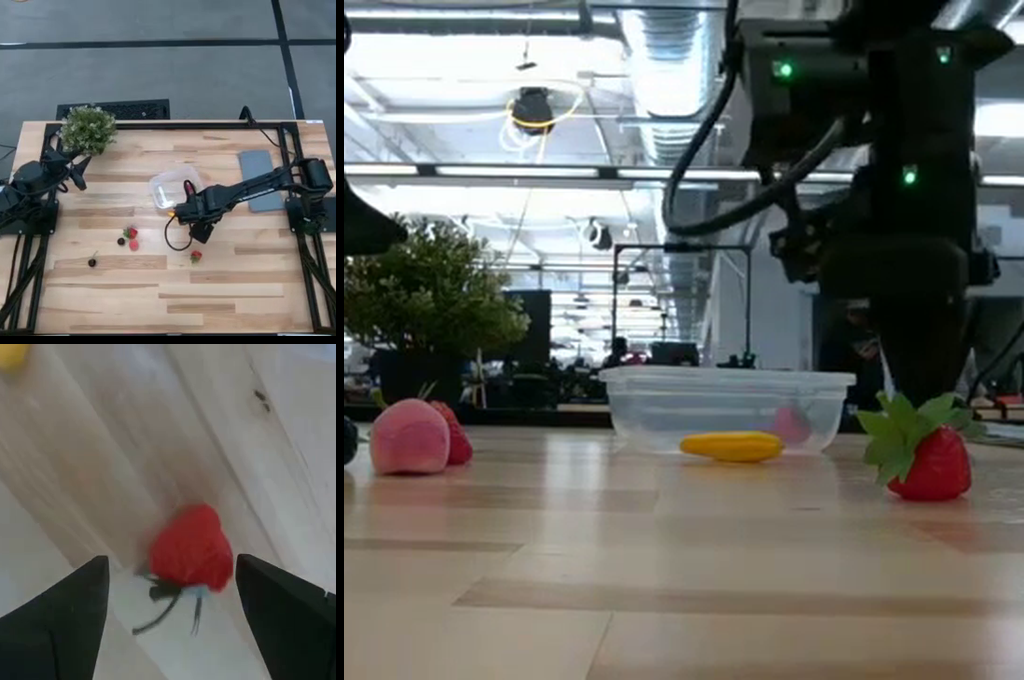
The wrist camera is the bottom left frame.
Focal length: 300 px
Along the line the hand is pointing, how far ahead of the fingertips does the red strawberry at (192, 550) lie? Around 0.015 meters forward.
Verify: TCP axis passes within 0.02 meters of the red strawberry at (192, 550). yes
